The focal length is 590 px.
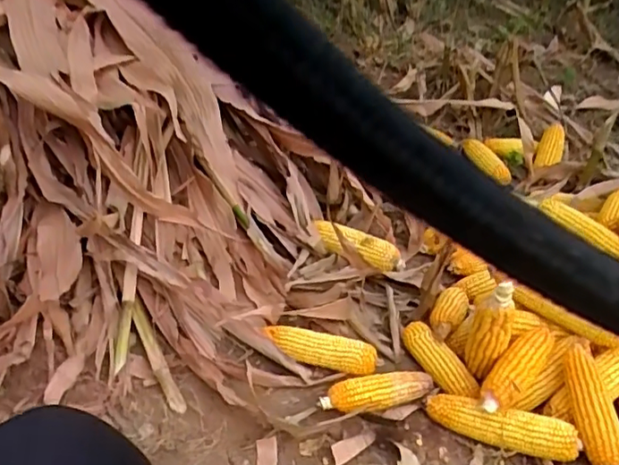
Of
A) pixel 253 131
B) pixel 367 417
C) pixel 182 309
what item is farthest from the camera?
pixel 253 131

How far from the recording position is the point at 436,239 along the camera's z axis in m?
1.09

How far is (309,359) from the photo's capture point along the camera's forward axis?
36.99 inches

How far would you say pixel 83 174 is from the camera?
1026 millimetres

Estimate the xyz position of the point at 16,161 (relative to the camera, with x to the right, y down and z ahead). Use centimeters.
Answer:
(-50.1, -12.2, 100.5)

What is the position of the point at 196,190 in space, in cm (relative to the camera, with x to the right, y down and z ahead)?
(-20.4, -7.7, 106.1)

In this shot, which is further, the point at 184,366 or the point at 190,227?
the point at 190,227

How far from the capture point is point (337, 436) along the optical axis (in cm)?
86.1

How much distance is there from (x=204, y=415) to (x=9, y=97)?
60.8 cm

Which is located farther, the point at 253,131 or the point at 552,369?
the point at 253,131

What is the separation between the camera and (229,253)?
106.1 centimetres

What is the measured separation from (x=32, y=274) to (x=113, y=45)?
1.379 feet

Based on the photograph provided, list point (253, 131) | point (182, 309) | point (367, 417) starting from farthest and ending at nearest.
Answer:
point (253, 131) → point (182, 309) → point (367, 417)

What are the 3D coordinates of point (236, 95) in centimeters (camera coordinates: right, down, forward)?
(-11.7, -22.1, 94.7)

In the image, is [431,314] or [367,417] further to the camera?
[431,314]

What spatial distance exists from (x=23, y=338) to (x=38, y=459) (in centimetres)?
55.1

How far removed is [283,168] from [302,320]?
0.33 metres

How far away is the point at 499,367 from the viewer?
2.758 feet

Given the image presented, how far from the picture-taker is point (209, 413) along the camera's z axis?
0.89 meters

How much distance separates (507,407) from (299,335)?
1.081 ft

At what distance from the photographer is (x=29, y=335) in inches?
34.96

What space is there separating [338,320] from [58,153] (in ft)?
1.83

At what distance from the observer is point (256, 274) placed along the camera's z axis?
3.433ft
